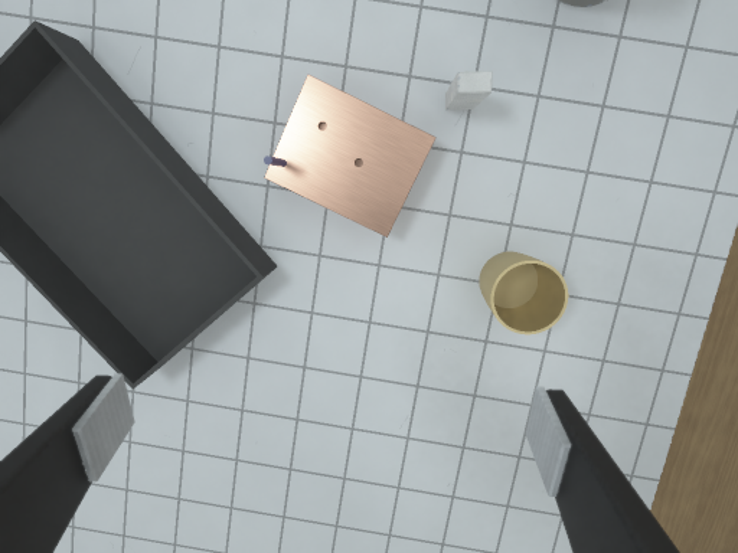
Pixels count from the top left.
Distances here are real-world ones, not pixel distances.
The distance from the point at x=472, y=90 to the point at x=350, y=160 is 9 centimetres.
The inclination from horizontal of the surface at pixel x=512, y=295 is 0 degrees.
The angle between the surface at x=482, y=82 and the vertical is 89 degrees.
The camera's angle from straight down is 11 degrees.
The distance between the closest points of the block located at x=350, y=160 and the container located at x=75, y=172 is 5 centimetres.
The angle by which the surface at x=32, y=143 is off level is 0 degrees.
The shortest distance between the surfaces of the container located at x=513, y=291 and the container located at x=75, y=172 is 16 centimetres.
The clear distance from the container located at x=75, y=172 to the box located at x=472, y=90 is 18 centimetres.
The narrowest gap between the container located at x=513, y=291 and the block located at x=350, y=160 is 8 centimetres.
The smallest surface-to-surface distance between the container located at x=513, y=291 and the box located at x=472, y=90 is 11 centimetres.
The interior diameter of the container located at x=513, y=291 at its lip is 5 centimetres.
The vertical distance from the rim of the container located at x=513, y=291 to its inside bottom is 6 centimetres.
